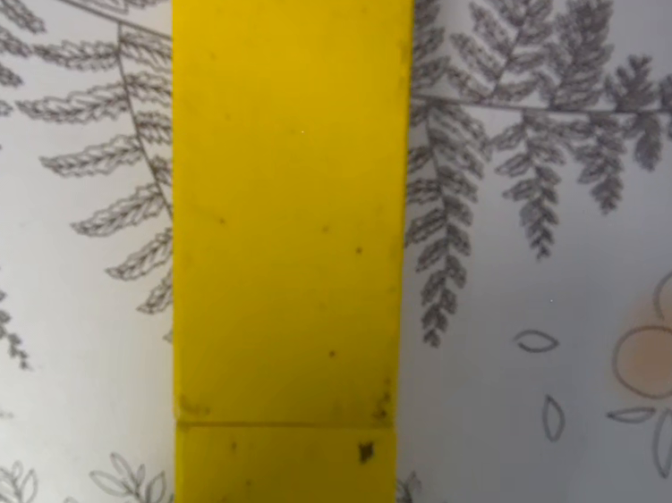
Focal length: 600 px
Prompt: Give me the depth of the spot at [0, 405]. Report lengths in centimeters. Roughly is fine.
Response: 9 centimeters.

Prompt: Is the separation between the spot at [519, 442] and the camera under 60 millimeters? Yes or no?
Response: No.

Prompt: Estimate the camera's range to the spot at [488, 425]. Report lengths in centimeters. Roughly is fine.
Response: 10 centimeters.

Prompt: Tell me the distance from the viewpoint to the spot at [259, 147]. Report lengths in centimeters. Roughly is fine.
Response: 8 centimeters.

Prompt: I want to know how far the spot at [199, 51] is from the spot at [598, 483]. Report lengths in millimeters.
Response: 89 millimeters.

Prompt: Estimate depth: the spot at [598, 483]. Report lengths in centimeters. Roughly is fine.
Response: 10 centimeters.

